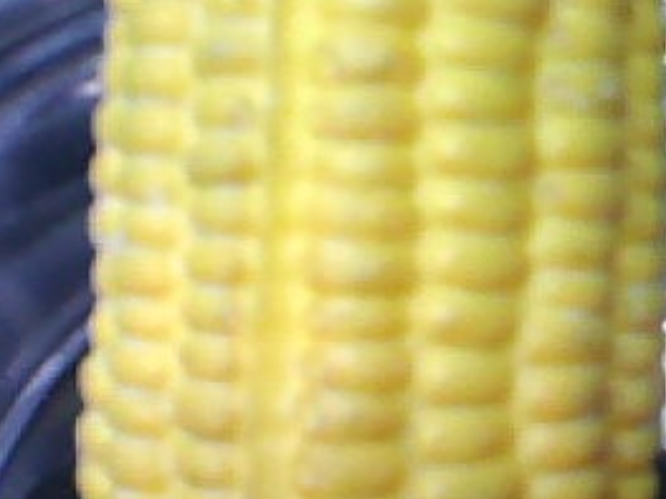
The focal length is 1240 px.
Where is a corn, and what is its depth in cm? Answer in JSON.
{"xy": [370, 378], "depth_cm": 7.9}
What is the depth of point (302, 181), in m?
0.080
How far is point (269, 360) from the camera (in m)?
0.080
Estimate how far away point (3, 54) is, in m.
0.257
